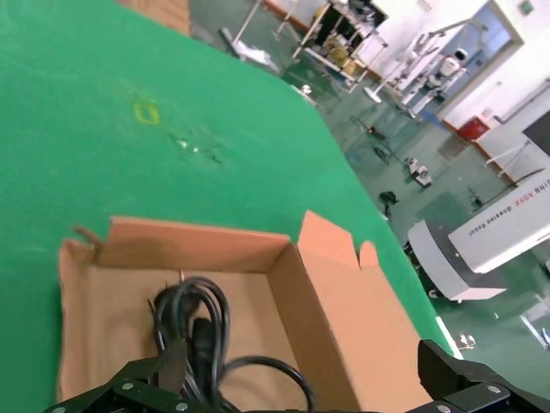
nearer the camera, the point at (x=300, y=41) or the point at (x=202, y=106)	point at (x=202, y=106)
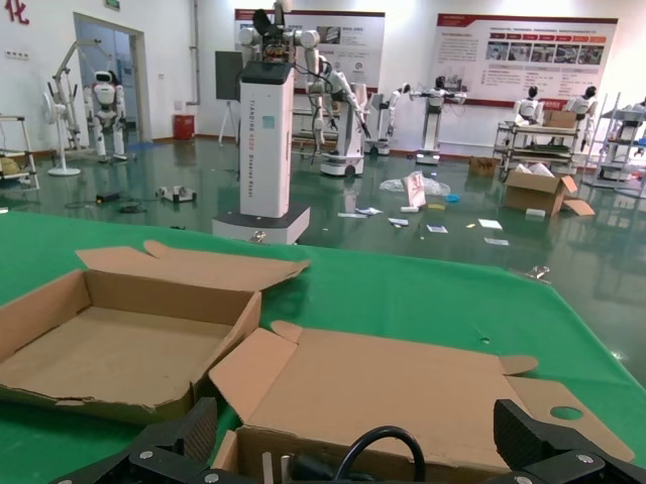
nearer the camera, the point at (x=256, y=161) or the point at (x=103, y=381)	point at (x=103, y=381)
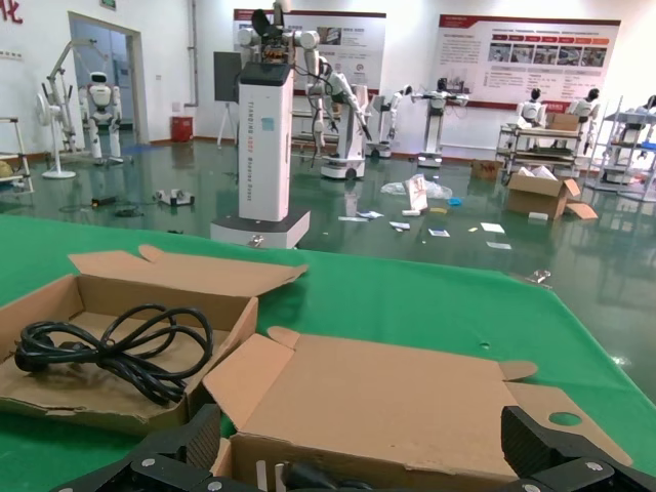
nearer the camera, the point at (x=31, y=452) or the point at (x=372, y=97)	point at (x=31, y=452)
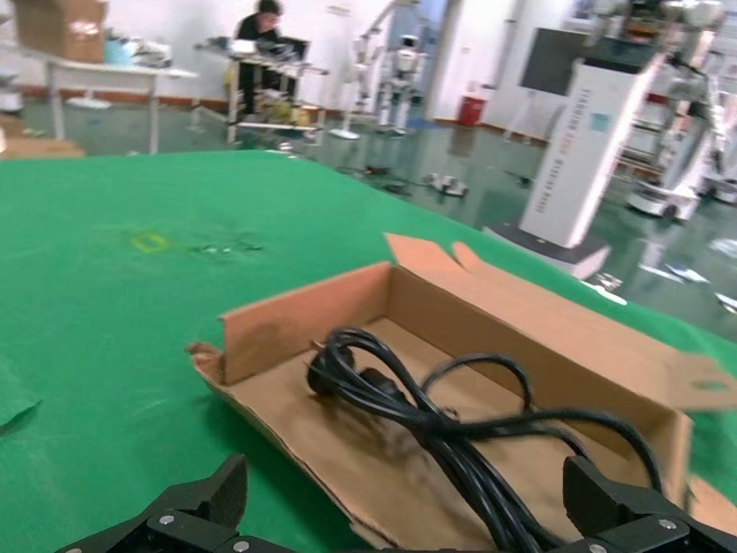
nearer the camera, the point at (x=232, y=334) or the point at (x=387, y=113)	point at (x=232, y=334)
